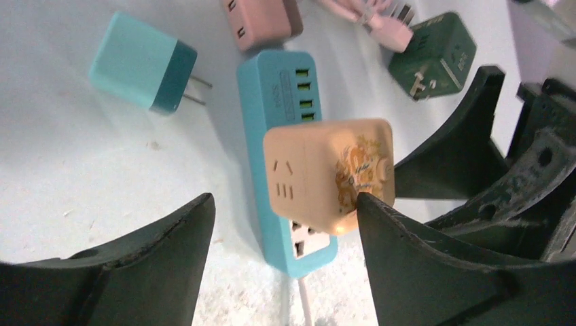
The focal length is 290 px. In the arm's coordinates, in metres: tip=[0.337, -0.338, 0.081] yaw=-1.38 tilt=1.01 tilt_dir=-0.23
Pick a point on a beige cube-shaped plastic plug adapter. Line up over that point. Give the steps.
Beige cube-shaped plastic plug adapter: at (329, 159)
Where the gripper would land: (230, 188)
Error right in the picture: about 0.015 m
Error up in the picture: about 0.020 m
Picture right, in the arm's axes = (cos(yaw), sin(yaw)) = (cos(-1.38), sin(-1.38)) = (0.190, -0.982)
Picture up, in the arm's axes = (-sin(yaw), cos(yaw)) = (0.982, 0.190)
Move = error right * picture right + error up * picture up = 0.015 * (0.190, -0.982) + 0.020 * (0.982, 0.190) = (0.022, -0.011) m
Goal = tip + move = (0.337, -0.338) + (0.022, -0.011) = (0.359, -0.349) m
Length of the move = sqrt(0.022^2 + (-0.011)^2) = 0.025 m
Lined up before moving (within 0.02 m)? 0.025 >= 0.02, so no
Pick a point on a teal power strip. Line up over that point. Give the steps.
Teal power strip: at (276, 75)
Where the gripper would land: (230, 188)
Error right in the picture: about 0.019 m
Error up in the picture: about 0.077 m
Picture right, in the arm's axes = (cos(yaw), sin(yaw)) = (cos(-1.38), sin(-1.38)) = (0.190, -0.982)
Picture up, in the arm's axes = (-sin(yaw), cos(yaw)) = (0.982, 0.190)
Move = error right * picture right + error up * picture up = 0.019 * (0.190, -0.982) + 0.077 * (0.982, 0.190) = (0.079, -0.004) m
Goal = tip + move = (0.337, -0.338) + (0.079, -0.004) = (0.416, -0.342) m
Length of the move = sqrt(0.079^2 + (-0.004)^2) = 0.079 m
Lined up before moving (within 0.02 m)? 0.079 >= 0.02, so no
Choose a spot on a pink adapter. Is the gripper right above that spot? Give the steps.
Pink adapter: at (265, 20)
Where the gripper would land: (230, 188)
Error right in the picture: about 0.013 m
Error up in the picture: about 0.114 m
Picture right, in the arm's axes = (cos(yaw), sin(yaw)) = (cos(-1.38), sin(-1.38)) = (0.190, -0.982)
Picture up, in the arm's axes = (-sin(yaw), cos(yaw)) = (0.982, 0.190)
Move = error right * picture right + error up * picture up = 0.013 * (0.190, -0.982) + 0.114 * (0.982, 0.190) = (0.114, 0.009) m
Goal = tip + move = (0.337, -0.338) + (0.114, 0.009) = (0.451, -0.329) m
Length of the move = sqrt(0.114^2 + 0.009^2) = 0.114 m
Lined up (within 0.02 m)? 0.114 >= 0.02, so no
